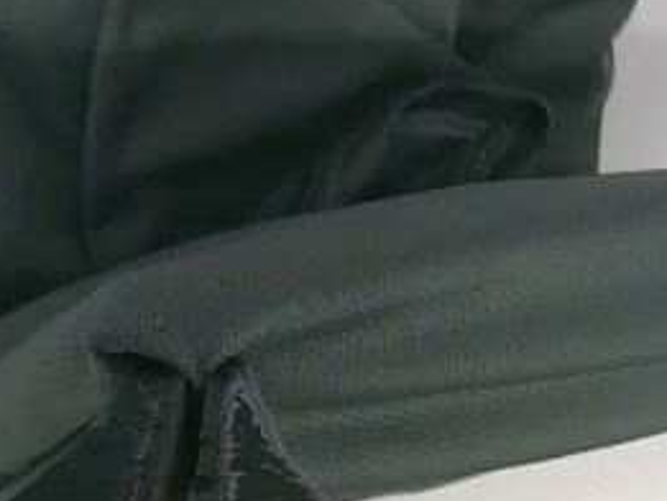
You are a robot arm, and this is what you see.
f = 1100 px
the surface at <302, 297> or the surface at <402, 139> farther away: The surface at <402, 139>.
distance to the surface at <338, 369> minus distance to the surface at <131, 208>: -101 mm.
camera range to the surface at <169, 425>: 115 mm.
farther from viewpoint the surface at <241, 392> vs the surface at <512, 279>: The surface at <512, 279>.
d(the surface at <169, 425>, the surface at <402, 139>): 204 mm.
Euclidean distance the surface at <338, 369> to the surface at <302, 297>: 17 mm.
